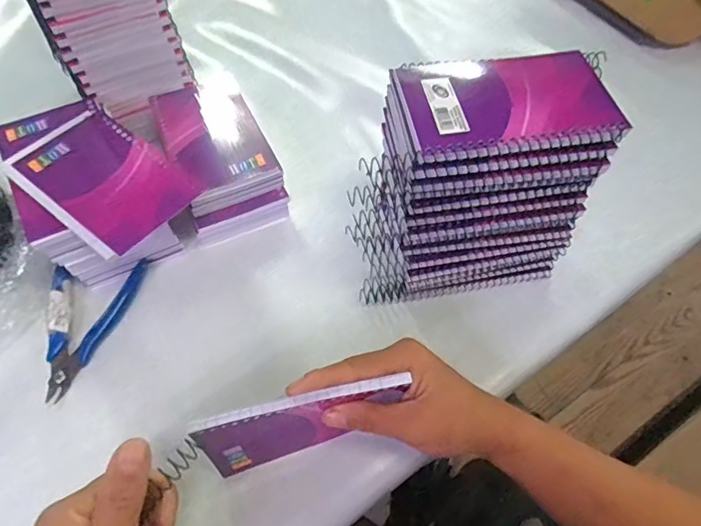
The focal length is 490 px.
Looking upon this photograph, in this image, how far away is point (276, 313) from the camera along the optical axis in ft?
1.298

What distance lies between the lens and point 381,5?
2.082ft

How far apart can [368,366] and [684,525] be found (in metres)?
0.210

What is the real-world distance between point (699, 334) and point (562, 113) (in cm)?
102.2

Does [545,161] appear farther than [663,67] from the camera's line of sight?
No

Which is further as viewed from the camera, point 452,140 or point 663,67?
point 663,67

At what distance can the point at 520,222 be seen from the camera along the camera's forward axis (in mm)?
343

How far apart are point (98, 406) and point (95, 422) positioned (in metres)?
0.011

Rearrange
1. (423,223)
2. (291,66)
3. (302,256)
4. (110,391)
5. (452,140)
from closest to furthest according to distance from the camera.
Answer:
(452,140)
(423,223)
(110,391)
(302,256)
(291,66)

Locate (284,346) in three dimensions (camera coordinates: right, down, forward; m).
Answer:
(-0.051, 0.065, 0.382)

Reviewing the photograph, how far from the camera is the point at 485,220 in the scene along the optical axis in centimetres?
33.4

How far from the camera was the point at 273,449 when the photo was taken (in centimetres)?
33.8

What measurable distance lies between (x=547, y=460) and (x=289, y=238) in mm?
262

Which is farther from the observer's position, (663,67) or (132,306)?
(663,67)

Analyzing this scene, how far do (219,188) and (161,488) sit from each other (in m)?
0.232

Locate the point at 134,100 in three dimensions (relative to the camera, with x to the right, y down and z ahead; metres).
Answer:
(-0.196, -0.148, 0.455)

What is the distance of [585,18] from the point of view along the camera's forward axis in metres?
0.606

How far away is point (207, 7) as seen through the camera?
1.910 feet

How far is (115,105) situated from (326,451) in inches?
13.86

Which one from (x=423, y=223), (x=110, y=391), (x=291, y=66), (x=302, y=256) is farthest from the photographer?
(x=291, y=66)

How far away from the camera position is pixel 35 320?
0.381 meters

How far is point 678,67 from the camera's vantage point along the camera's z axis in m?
0.574

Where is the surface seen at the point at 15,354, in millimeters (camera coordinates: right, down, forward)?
(-246, 68, 370)
